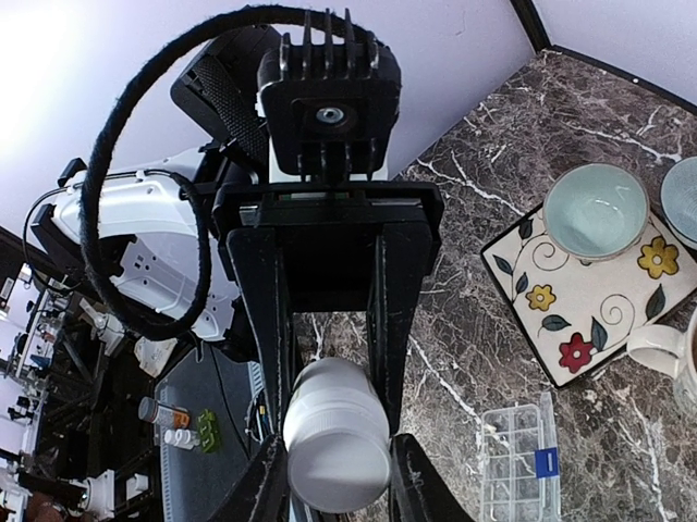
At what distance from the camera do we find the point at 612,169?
12.63 inches

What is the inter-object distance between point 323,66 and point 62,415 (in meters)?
3.826

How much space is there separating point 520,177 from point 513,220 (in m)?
0.073

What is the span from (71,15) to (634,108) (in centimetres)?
84.6

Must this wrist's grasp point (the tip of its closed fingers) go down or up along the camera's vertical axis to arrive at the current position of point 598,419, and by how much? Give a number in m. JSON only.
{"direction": "down", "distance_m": 0.105}

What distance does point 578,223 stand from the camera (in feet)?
1.174

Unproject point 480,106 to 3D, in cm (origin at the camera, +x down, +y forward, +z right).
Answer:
(-28.4, 60.6, 25.9)

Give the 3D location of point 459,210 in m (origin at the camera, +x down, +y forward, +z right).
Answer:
(-0.077, 0.534, 0.180)

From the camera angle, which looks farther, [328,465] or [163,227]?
[163,227]

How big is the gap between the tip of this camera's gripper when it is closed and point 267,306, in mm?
59

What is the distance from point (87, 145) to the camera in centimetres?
51.7

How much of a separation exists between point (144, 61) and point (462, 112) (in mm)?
580

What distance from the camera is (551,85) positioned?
513 mm

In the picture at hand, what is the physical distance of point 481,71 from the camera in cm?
62.0

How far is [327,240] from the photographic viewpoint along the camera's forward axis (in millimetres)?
150

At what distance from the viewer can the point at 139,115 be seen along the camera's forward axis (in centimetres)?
52.1

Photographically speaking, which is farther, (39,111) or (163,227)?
(39,111)

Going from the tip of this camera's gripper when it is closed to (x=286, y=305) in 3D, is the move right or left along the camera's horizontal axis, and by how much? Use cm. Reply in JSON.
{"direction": "left", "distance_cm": 2.0}

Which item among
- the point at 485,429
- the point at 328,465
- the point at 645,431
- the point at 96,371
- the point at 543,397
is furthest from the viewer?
the point at 96,371

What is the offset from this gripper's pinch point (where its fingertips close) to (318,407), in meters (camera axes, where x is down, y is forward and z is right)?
(-0.012, 0.003, -0.006)

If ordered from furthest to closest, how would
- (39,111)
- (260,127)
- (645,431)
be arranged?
(39,111), (645,431), (260,127)

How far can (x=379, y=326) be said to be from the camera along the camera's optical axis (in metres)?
0.132

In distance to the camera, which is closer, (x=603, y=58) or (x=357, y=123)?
(x=357, y=123)

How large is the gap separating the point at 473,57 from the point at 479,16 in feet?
0.267

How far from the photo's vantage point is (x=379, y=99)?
0.087 meters

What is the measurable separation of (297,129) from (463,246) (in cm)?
44.5

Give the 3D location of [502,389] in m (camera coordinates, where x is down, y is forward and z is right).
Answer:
(0.143, 0.373, 0.183)
